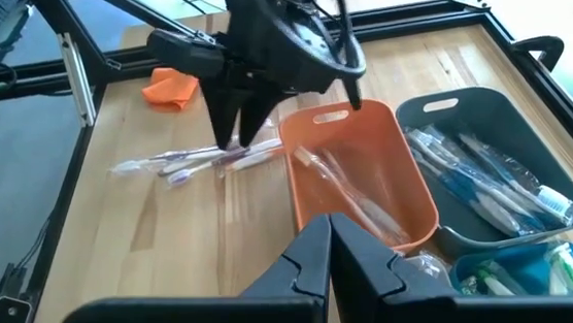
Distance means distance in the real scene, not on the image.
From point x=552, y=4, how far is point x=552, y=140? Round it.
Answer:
About 225 cm.
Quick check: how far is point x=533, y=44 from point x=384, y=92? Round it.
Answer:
About 26 cm.
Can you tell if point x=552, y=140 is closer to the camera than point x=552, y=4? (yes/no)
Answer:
Yes.
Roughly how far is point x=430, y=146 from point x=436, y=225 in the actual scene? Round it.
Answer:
About 14 cm.
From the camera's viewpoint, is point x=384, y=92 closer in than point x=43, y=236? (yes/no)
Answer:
No.
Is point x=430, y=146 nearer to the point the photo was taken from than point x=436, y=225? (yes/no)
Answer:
No.
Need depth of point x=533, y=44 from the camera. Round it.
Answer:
About 53 cm.
